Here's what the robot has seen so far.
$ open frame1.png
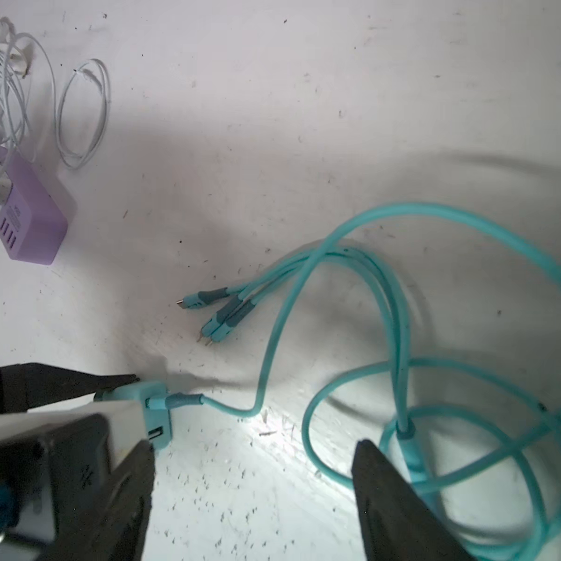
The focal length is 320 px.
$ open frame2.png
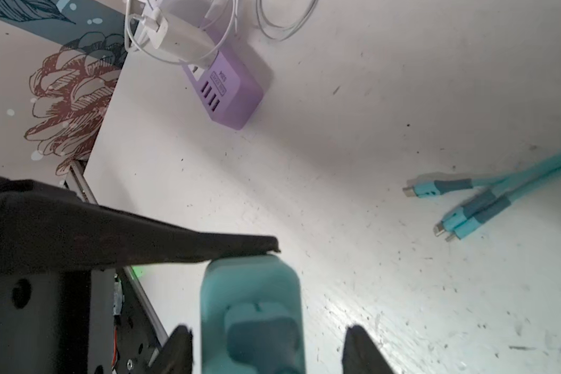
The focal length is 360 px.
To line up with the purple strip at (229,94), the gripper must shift left.
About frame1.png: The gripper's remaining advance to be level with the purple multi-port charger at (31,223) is 205 millimetres.
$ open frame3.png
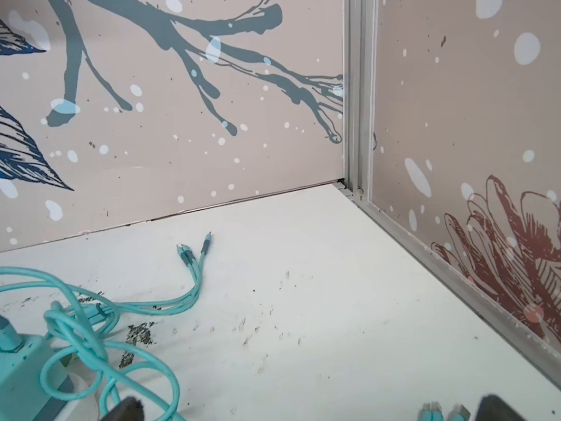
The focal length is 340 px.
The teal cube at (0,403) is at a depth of 170 millimetres.
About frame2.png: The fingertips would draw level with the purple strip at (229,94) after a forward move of 257 millimetres.
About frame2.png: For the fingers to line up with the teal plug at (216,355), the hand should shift 12 millimetres left.
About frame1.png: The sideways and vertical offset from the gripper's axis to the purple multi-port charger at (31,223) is 192 millimetres left and 2 millimetres up.
